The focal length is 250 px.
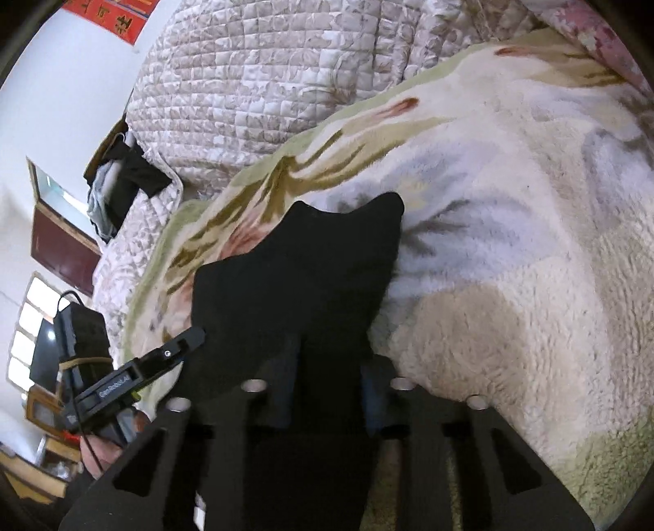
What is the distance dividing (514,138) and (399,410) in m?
0.178

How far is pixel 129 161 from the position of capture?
0.516m

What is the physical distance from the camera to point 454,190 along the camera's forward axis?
0.134 metres

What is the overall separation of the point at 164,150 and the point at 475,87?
0.672 m

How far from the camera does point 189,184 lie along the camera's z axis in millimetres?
567

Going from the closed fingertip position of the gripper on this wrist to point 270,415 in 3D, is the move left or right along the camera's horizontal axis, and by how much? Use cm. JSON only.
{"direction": "left", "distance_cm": 1.8}

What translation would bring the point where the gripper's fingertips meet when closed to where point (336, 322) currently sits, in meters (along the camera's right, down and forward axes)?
(0.005, -0.012, 0.001)

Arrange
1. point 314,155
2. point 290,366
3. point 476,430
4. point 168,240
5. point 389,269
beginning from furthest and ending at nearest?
point 168,240 > point 314,155 > point 389,269 > point 290,366 > point 476,430

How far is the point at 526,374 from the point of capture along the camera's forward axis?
0.065 m

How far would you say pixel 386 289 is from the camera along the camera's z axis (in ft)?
0.439

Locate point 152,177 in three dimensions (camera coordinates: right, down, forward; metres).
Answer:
(-0.481, -0.271, 0.543)

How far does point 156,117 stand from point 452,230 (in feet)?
2.345

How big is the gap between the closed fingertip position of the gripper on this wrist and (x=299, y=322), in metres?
0.022

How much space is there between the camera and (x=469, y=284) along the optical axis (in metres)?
0.099

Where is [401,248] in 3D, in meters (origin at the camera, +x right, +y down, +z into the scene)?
(0.045, -0.015, 0.143)

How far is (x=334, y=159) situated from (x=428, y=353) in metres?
0.228

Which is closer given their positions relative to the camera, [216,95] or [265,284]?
[265,284]

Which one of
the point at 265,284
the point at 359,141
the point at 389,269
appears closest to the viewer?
the point at 389,269

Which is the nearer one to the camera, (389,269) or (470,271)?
(470,271)

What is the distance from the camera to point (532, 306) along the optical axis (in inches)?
2.94

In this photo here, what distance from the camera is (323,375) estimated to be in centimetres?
11.2

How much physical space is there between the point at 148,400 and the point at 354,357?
14.27 inches

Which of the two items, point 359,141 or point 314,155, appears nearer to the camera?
point 359,141

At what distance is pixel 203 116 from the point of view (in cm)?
43.1

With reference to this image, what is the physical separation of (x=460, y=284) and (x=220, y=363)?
165mm

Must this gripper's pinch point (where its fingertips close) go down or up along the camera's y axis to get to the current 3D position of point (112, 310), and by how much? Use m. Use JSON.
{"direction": "down", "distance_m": 0.048}

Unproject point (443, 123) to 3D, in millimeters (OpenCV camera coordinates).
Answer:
(99, -126, 165)
